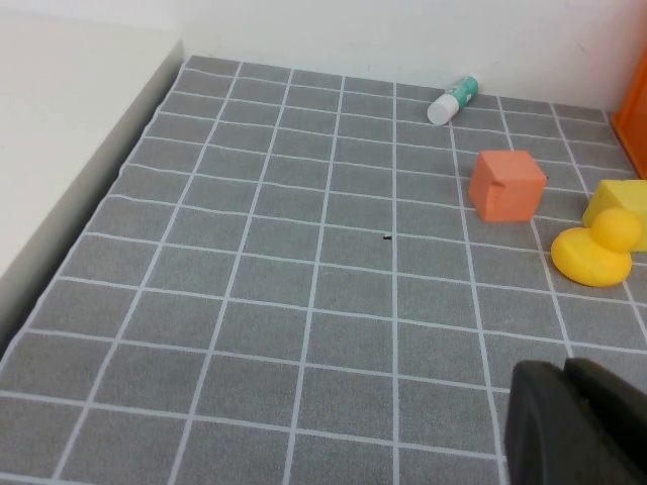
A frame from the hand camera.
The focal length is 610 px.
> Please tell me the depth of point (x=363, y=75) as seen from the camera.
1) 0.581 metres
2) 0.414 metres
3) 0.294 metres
1) 0.581 metres
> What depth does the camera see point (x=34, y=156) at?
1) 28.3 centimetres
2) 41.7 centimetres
2) 41.7 centimetres
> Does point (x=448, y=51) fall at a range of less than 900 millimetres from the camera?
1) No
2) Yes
2) Yes
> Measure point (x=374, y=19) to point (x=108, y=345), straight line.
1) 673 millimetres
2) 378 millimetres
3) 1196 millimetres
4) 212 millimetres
2) 378 millimetres
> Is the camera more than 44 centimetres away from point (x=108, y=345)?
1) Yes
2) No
2) No
